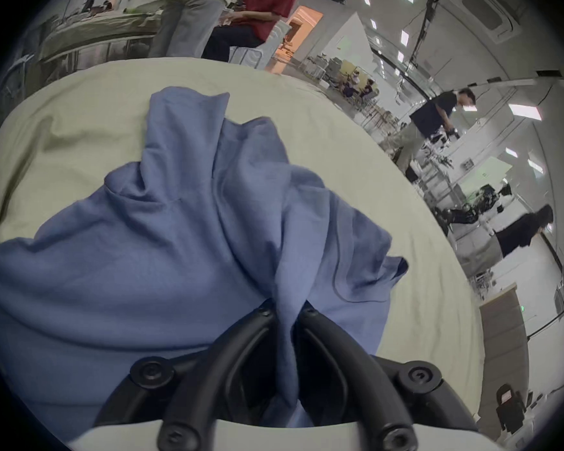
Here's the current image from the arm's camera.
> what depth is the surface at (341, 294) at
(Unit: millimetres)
151 mm
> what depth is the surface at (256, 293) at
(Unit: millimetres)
121 mm
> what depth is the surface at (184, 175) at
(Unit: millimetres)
131 mm
